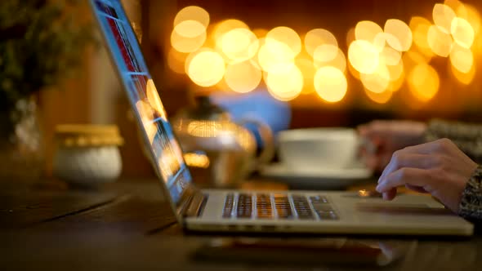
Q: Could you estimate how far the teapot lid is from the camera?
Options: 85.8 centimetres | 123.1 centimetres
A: 123.1 centimetres
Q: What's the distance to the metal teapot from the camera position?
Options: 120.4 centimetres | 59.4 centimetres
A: 120.4 centimetres
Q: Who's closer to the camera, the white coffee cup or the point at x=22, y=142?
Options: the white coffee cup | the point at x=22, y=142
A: the point at x=22, y=142
